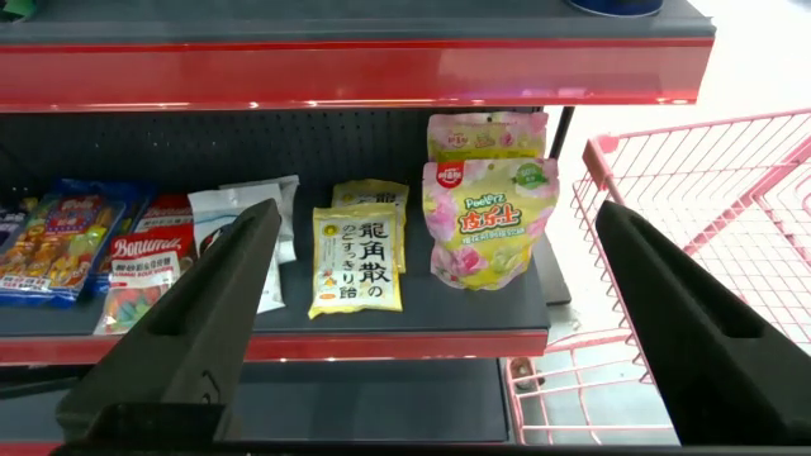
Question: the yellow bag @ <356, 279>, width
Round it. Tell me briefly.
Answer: The span of the yellow bag @ <356, 279> from edge to edge is 0.12 m.

